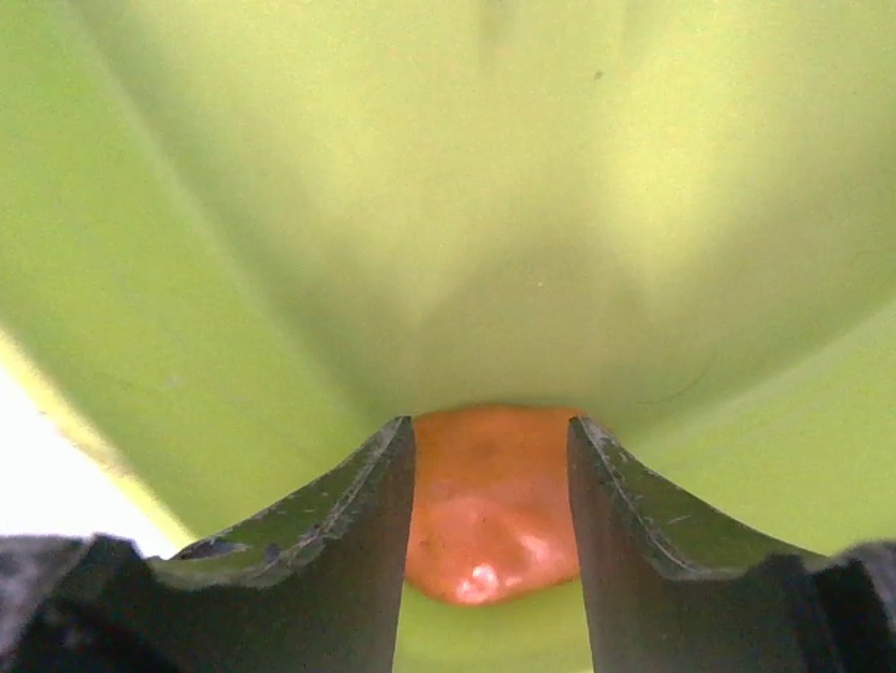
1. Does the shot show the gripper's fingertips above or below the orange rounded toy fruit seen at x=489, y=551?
above
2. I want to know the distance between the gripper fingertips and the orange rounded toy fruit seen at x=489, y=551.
2.4 in
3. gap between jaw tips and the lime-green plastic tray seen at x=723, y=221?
4.6 in
